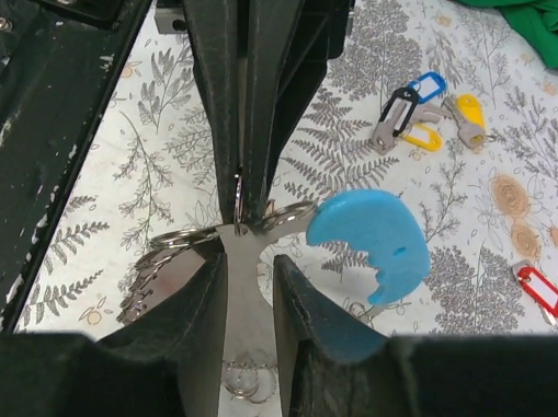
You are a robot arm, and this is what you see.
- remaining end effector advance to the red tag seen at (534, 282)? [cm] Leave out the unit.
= 9.2
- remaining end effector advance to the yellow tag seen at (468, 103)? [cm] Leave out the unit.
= 24.7
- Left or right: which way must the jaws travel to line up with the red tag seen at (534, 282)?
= right
